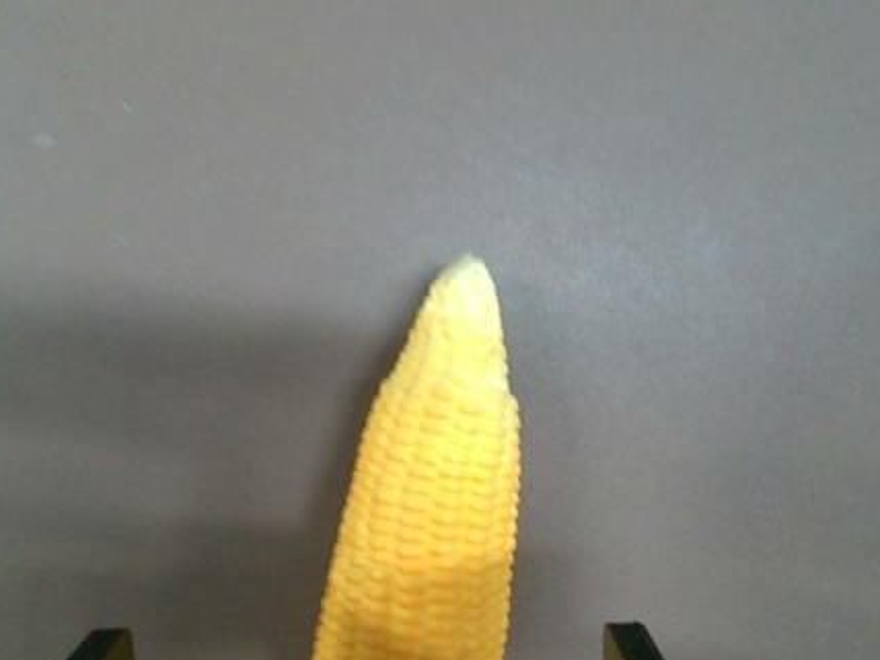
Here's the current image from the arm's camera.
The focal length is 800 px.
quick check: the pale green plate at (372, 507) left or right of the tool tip not visible
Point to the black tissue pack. can't see any black tissue pack
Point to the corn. (426, 529)
